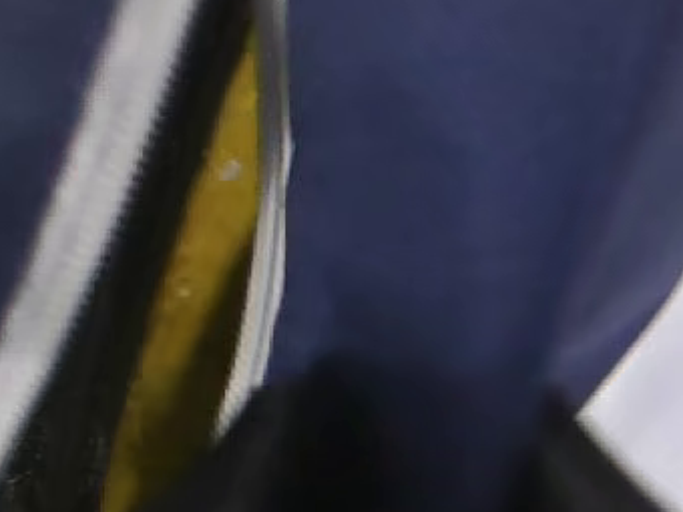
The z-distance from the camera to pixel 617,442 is 31 centimeters.
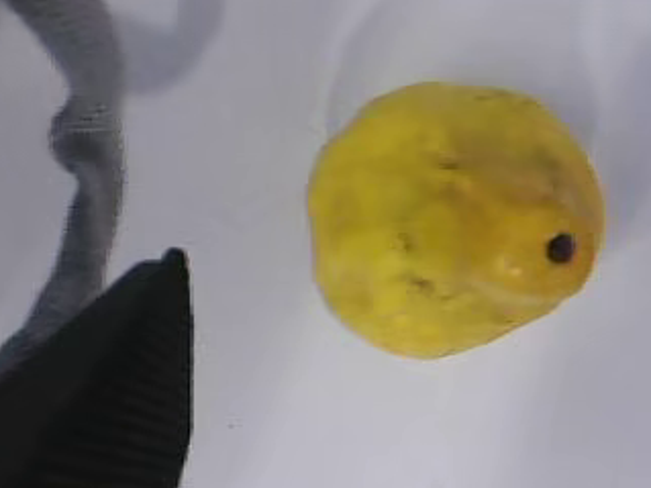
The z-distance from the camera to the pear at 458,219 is 23 centimeters.
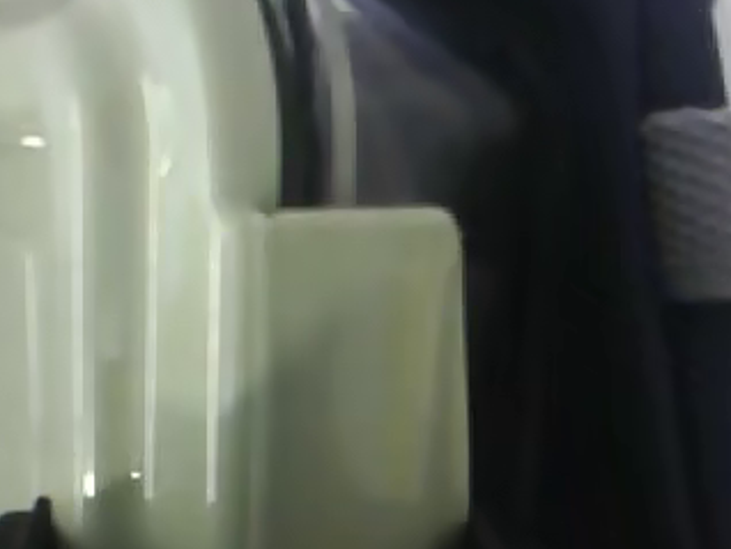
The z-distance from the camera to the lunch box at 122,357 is 9 centimeters.
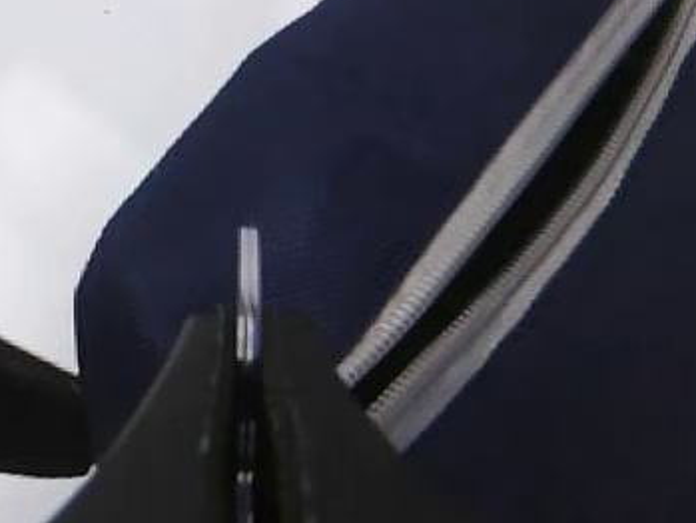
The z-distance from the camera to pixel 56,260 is 47 centimeters.
